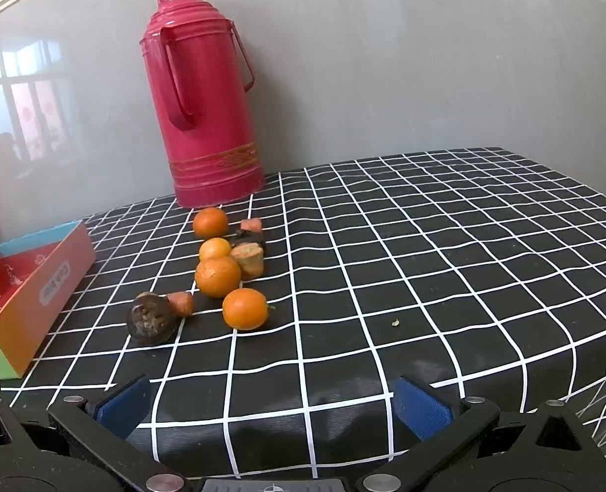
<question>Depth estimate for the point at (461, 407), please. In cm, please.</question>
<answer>about 8.4 cm</answer>
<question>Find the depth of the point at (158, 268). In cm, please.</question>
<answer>about 38.6 cm</answer>
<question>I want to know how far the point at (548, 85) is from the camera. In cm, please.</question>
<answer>about 65.5 cm</answer>
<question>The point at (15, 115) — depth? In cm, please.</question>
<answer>about 57.5 cm</answer>
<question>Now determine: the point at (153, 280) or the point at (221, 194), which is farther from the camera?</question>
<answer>the point at (221, 194)</answer>
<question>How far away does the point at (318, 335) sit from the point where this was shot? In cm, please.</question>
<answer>about 24.9 cm</answer>
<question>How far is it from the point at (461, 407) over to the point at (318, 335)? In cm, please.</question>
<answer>about 16.9 cm</answer>
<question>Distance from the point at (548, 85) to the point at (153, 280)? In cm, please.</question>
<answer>about 88.7 cm</answer>
